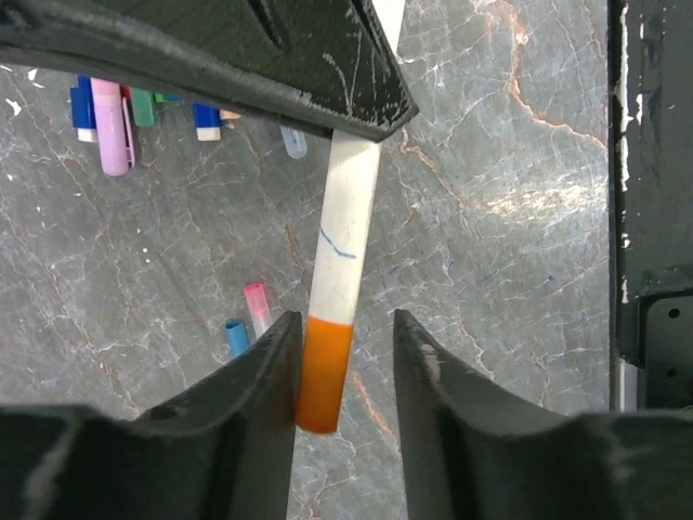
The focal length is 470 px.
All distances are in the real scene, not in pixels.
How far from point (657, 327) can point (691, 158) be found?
3.91 inches

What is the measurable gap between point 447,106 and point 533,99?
46mm

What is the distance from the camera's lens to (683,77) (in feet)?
0.79

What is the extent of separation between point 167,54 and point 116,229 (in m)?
0.27

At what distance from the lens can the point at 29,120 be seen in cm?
29.6

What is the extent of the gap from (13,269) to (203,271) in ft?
0.46

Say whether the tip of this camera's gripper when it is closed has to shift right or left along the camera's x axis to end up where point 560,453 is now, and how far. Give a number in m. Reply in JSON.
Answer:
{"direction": "right", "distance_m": 0.018}

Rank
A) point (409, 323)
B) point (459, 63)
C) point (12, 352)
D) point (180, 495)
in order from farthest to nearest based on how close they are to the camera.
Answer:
point (12, 352)
point (459, 63)
point (409, 323)
point (180, 495)

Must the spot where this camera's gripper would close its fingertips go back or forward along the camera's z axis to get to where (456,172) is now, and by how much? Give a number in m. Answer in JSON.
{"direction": "forward", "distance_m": 0.122}

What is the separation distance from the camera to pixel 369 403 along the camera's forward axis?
1.068 ft

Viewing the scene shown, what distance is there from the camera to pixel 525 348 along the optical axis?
11.73 inches

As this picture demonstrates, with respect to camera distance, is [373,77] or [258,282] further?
[258,282]

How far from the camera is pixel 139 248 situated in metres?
0.31

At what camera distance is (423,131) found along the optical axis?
267 millimetres

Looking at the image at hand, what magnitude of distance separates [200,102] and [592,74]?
0.23 metres

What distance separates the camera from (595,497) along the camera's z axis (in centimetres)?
3.3

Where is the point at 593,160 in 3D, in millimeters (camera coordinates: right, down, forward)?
(139, -56, 259)

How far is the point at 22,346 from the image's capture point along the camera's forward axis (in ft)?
1.15

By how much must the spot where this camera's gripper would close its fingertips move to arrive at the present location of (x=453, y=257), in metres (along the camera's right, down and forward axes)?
(0.065, -0.021, 0.137)

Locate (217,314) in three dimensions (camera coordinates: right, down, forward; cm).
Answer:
(-8.8, 3.7, 32.0)

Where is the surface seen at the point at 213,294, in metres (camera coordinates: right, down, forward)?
(-0.089, 0.023, 0.316)

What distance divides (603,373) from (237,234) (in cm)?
25.1

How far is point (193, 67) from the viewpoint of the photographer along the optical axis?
3.09 inches

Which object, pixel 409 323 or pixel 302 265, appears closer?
pixel 409 323

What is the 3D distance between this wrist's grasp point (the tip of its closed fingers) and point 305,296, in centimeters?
16.0

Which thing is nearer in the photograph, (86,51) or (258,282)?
(86,51)

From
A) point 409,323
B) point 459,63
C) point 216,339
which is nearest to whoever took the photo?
point 409,323
